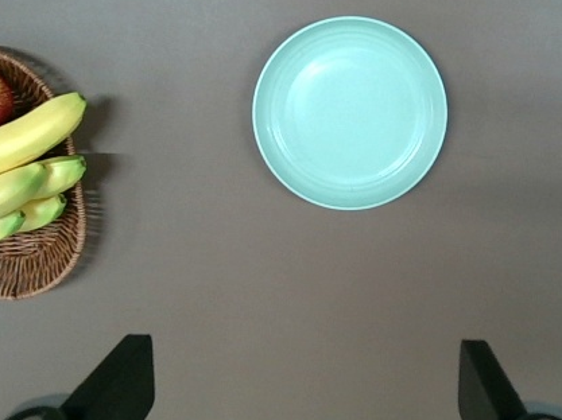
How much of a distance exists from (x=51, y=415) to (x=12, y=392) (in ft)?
2.22

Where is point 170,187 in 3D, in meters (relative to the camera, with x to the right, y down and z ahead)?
(-0.121, -0.026, 0.598)

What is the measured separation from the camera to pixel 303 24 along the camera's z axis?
52.6cm

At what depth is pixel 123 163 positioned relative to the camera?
596 mm

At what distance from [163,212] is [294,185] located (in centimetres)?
15.6

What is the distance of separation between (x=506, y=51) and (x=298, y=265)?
1.067ft

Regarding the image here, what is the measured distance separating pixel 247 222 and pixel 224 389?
221mm

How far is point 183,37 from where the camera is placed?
545mm

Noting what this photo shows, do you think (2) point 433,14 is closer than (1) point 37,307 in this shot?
Yes

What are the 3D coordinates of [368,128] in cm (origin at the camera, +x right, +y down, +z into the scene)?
(9.3, -8.7, 54.5)

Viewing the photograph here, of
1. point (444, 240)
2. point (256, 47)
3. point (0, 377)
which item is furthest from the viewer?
point (0, 377)

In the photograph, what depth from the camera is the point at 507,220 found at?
56.1 cm

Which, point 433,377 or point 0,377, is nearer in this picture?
point 433,377

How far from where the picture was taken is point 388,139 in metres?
0.54

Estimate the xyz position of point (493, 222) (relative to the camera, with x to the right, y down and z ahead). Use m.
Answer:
(0.238, 0.015, 0.563)

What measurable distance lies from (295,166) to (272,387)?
0.926 ft

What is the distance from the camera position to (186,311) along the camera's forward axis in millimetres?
643

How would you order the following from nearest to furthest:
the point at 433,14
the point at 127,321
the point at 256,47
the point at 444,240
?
1. the point at 433,14
2. the point at 256,47
3. the point at 444,240
4. the point at 127,321

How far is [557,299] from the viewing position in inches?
22.86

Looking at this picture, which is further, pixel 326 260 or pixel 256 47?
pixel 326 260

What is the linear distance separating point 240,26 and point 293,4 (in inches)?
2.31

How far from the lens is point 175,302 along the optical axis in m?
0.64

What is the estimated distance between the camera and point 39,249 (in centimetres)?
63.4
